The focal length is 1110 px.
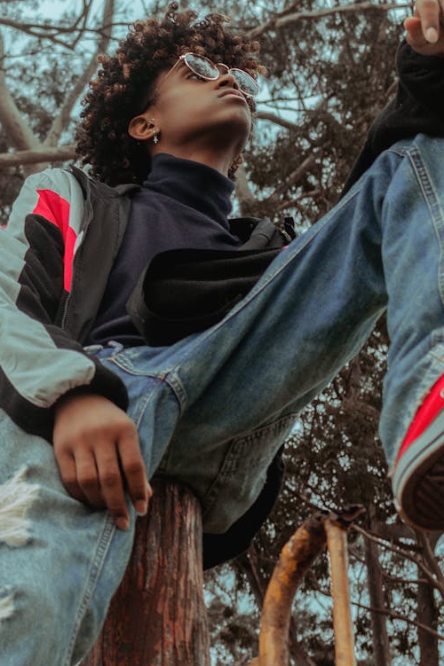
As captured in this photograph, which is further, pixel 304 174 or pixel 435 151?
pixel 304 174

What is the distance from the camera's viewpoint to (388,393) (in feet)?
4.65

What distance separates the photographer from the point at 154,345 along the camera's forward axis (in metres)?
1.84

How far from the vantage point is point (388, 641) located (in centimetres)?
921

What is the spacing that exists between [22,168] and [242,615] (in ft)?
15.3

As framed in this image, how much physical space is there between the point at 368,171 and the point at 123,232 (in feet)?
1.92

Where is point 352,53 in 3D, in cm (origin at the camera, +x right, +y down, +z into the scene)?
(118, -253, 993)

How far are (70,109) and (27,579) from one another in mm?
9317

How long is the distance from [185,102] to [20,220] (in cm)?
66

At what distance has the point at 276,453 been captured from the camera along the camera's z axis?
2076 mm

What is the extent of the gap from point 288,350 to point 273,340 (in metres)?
0.03

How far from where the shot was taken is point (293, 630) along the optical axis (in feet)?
31.7

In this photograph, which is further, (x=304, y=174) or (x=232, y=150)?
(x=304, y=174)

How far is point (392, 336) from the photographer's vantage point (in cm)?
147

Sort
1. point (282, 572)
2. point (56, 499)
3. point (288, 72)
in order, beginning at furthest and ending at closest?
point (288, 72), point (56, 499), point (282, 572)

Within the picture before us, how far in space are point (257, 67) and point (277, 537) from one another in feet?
18.8

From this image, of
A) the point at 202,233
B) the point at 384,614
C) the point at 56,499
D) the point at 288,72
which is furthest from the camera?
the point at 288,72

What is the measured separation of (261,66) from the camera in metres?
2.95

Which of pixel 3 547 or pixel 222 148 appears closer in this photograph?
pixel 3 547

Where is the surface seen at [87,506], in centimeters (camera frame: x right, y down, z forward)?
(-19, 25, 158)

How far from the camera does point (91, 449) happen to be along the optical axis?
1.55 meters

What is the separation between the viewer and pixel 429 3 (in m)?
1.58

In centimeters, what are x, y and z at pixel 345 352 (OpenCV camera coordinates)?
(20, 3, 178)
